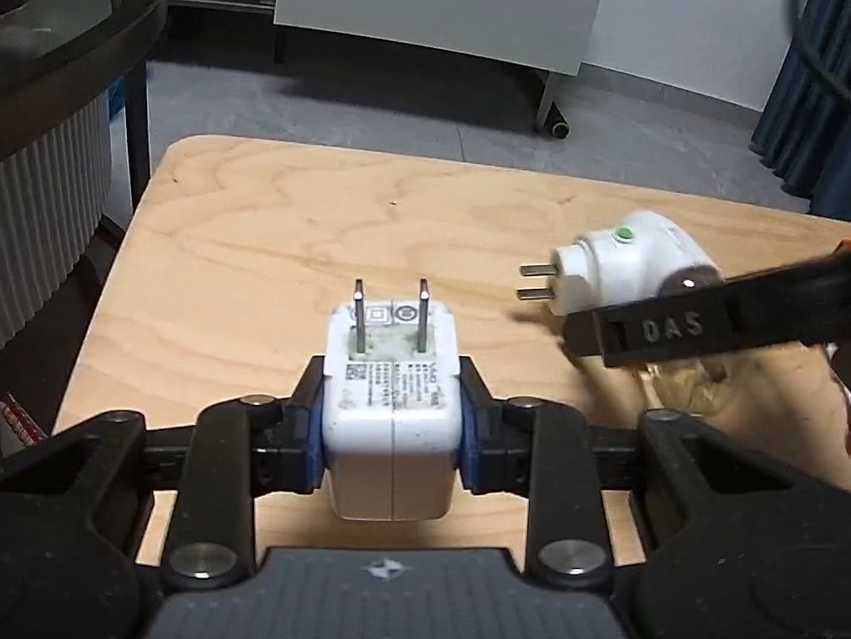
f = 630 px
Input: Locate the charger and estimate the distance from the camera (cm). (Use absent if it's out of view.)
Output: [391, 417], 11.9 cm
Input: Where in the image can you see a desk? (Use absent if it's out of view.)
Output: [309, 227]
